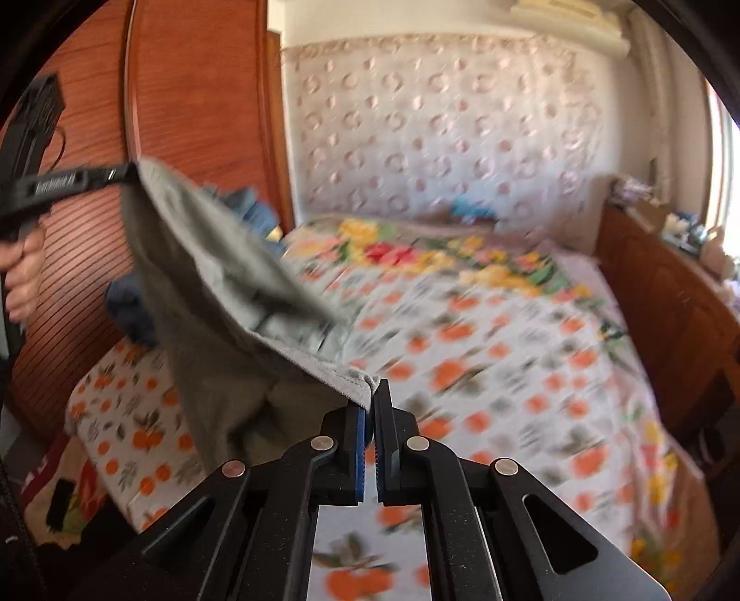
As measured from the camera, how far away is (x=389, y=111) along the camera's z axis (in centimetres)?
161.6

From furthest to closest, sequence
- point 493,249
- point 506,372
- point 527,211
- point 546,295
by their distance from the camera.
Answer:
point 527,211 → point 493,249 → point 546,295 → point 506,372

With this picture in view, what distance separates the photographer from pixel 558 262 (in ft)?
3.485

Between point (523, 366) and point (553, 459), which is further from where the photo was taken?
point (523, 366)

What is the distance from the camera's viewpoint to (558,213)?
1548 millimetres

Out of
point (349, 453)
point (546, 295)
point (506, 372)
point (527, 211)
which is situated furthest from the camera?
point (527, 211)

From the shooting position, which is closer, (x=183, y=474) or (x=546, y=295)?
(x=183, y=474)

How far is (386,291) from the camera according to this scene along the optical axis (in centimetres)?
44.3

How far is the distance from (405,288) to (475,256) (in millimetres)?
786

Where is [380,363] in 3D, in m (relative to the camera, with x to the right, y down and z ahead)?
(0.016, 0.054, 0.325)

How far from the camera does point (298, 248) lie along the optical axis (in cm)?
118.9

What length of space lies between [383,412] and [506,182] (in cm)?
200.3

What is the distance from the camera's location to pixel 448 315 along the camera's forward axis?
38.8 centimetres

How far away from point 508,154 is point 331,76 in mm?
1364

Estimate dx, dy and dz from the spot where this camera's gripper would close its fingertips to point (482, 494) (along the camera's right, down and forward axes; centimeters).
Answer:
(3.0, 1.2, -6.7)

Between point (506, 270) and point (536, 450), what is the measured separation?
927 mm

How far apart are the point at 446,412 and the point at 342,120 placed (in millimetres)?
2134

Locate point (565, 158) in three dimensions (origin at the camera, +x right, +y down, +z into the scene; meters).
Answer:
(1.275, -1.011, 1.325)

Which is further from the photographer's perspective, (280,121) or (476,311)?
(280,121)

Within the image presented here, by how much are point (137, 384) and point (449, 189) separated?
6.554ft

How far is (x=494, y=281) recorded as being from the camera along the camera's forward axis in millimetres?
955

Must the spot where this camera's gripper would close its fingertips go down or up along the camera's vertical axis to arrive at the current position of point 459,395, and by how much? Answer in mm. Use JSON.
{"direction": "down", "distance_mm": 46}

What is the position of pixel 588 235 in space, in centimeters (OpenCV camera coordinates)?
(153.7, -55.4, 151.0)

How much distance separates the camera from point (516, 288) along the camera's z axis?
3.016 feet

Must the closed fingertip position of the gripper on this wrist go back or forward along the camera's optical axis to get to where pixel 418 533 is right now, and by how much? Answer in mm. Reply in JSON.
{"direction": "forward", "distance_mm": 44}

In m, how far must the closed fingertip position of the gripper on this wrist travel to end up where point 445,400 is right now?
0.176

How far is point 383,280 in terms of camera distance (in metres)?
0.470
